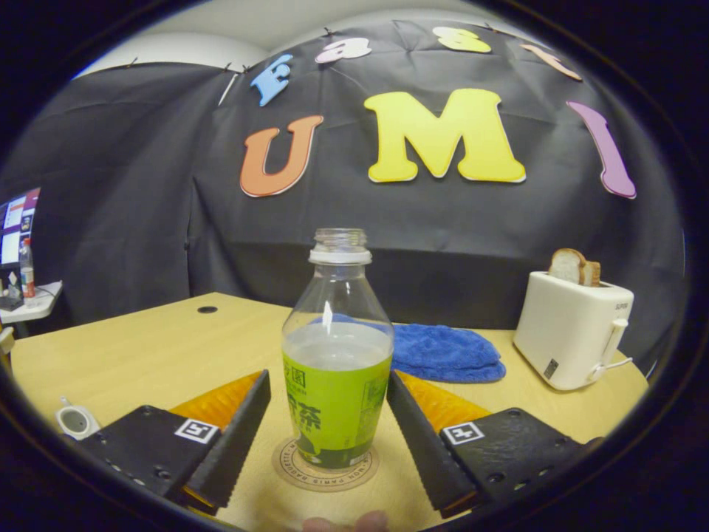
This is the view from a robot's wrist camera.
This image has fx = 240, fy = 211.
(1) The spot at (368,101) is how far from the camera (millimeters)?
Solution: 533 mm
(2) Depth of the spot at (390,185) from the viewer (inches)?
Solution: 20.4 in
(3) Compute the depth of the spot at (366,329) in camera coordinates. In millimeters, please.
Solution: 115 mm
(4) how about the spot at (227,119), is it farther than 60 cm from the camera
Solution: yes
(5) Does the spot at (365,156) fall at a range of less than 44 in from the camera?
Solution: yes
